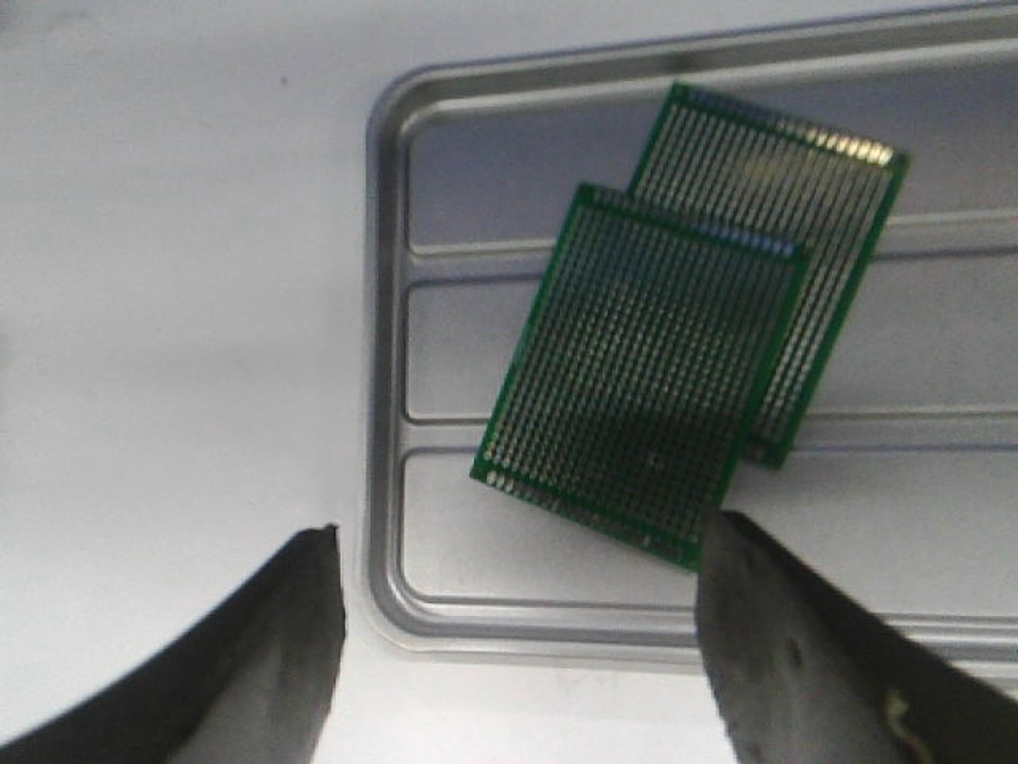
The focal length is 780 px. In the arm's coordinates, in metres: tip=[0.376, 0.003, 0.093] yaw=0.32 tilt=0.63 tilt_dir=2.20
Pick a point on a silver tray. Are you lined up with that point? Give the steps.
Silver tray: at (896, 489)
Going straight down, the gripper lands at: (586, 567)
Offset right in the picture ~ 0.071 m
Offset up in the picture ~ 0.015 m
Picture right, in the arm's axes = (cos(yaw), sin(yaw)) = (cos(0.32), sin(0.32)) = (0.949, 0.315)
Picture up, in the arm's axes = (-sin(yaw), cos(yaw)) = (-0.315, 0.949)
Move = offset right * picture right + offset up * picture up = 0.071 * (0.949, 0.315) + 0.015 * (-0.315, 0.949) = (0.063, 0.037) m
Target = tip + move = (0.376, 0.003) + (0.063, 0.037) = (0.439, 0.040) m
Length of the move = sqrt(0.063**2 + 0.037**2) = 0.073 m
Lined up (within 0.02 m)? 0.073 >= 0.02, so no
